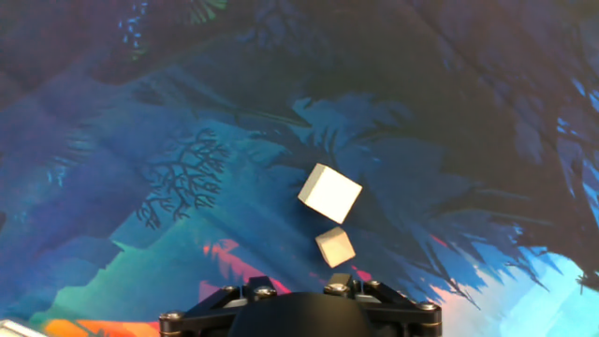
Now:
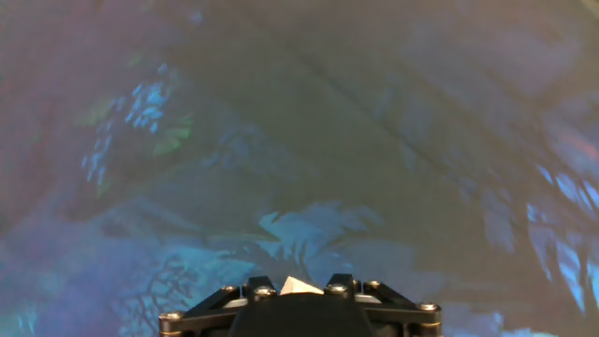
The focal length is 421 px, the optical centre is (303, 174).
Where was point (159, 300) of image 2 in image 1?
[189, 171]
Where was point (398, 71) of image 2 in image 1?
out of view
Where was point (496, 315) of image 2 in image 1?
[516, 227]
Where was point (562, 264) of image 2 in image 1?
[585, 183]
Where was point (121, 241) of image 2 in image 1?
[153, 110]
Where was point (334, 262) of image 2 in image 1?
[363, 156]
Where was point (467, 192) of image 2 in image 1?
[501, 97]
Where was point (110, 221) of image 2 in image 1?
[144, 88]
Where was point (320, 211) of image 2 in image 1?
[353, 101]
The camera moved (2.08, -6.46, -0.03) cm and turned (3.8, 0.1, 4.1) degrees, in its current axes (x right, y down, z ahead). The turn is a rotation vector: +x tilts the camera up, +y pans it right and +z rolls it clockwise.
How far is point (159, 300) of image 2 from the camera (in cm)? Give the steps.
Same point in image 1: (189, 171)
Lens distortion: small
With the camera's turn undone = (189, 171) rotated by (-3.8, -0.1, -4.1) degrees = (189, 207)
Disparity in y = 207 - 300 = -93 px
Pixels from centre = 207 - 174 = 33 px
Depth = (focal length * move down - pixels from centre * move ahead) / disparity = (421 * (-6.46) - 33 * (-0.03)) / (-93) = (-2719.66 - (-0.99)) / (-93) = -2718.67 / (-93) = 29.2 cm
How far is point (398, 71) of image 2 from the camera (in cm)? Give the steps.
Same point in image 1: out of view, so can't triangulate
Depth by eye: about 33.2 cm
